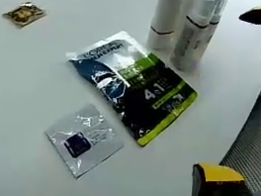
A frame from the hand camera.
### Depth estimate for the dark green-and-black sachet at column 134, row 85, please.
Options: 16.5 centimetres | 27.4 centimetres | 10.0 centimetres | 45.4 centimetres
27.4 centimetres

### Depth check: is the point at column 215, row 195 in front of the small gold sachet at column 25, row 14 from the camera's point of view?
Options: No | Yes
Yes

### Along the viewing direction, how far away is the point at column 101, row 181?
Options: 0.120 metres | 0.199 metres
0.199 metres

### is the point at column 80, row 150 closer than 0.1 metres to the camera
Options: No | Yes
No

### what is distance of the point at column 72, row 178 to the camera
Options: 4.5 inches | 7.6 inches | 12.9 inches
7.6 inches

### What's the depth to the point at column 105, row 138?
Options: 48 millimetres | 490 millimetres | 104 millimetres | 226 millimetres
226 millimetres

